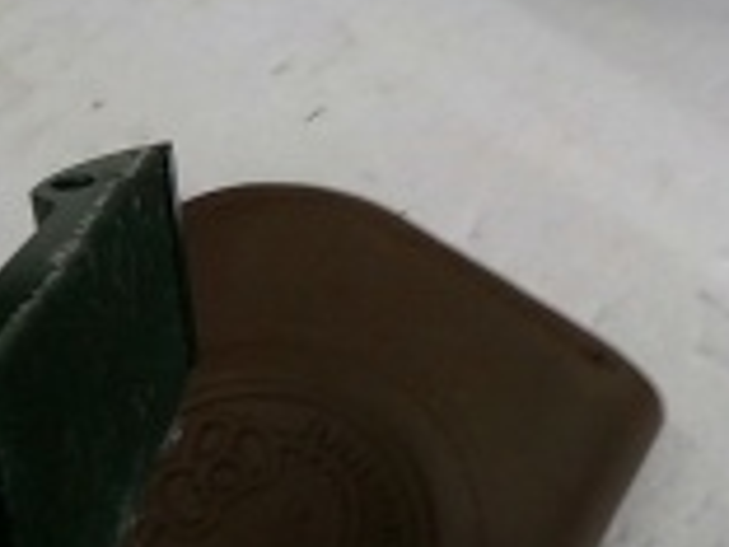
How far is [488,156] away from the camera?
0.197 m

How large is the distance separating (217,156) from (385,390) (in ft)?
0.251

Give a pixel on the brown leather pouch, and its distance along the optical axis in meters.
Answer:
(362, 521), 0.136 meters

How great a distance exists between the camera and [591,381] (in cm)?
14.4

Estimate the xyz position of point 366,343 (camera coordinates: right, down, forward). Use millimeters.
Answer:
(1, 10, 149)

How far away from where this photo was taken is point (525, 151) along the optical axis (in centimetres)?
19.7

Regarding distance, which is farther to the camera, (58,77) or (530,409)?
(58,77)

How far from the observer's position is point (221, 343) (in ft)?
0.496

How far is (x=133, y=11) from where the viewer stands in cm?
22.5

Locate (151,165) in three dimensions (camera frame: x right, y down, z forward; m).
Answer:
(-0.021, -0.011, 0.106)

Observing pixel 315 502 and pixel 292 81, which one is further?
pixel 292 81

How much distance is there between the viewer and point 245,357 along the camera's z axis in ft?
0.490

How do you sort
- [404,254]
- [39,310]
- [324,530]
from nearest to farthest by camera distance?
[39,310] < [324,530] < [404,254]

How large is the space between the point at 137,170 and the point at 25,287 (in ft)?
0.077

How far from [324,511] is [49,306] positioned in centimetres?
6.5

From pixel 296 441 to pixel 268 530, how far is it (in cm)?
1.2

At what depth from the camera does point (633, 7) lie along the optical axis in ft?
0.711

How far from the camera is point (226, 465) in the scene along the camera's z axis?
0.142 m
